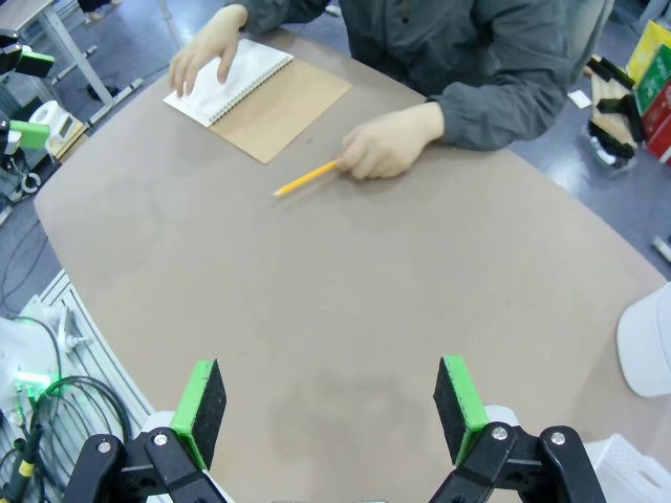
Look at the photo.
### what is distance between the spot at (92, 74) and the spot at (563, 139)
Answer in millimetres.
Close to 2457 millimetres.

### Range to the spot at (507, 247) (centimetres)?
That's 45.5 centimetres.

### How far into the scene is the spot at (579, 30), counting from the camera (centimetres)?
The depth is 140.9 centimetres.

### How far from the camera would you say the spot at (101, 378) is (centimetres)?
The depth is 57.4 centimetres.

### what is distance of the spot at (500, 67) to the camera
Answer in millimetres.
I'd say 483 millimetres.

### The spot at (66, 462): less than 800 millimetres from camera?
Yes.

